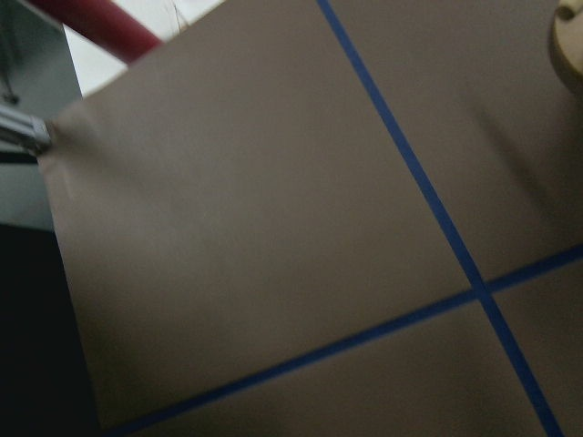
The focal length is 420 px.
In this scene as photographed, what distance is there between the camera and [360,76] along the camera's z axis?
426mm

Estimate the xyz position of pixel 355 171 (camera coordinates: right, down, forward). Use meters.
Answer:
(0.062, -0.048, 0.409)

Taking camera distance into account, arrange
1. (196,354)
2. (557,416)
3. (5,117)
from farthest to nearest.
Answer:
(5,117) > (196,354) > (557,416)

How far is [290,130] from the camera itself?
0.45 meters

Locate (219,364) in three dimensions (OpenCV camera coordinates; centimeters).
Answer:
(-7.2, 14.5, 42.7)

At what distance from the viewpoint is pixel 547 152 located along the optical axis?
0.35 meters

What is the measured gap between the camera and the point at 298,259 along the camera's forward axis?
416mm

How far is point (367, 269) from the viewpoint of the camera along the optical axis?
0.39 meters

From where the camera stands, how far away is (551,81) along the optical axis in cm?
35.7

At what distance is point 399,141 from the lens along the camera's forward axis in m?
0.40

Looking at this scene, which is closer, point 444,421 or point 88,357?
point 444,421

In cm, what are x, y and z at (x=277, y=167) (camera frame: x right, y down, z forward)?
(-1.5, -5.6, 44.4)

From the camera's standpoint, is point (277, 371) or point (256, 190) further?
point (256, 190)

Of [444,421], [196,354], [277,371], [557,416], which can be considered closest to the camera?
[557,416]

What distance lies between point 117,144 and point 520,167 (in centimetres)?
45.8

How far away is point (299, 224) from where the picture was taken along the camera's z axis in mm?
423

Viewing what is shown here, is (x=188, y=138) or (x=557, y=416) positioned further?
(x=188, y=138)

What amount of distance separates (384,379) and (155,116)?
1.307 feet

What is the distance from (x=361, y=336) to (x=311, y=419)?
0.290 feet

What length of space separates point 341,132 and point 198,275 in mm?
213

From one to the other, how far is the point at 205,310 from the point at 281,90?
0.25 m

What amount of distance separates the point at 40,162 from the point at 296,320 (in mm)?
438

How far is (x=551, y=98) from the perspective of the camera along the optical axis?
35.4 centimetres
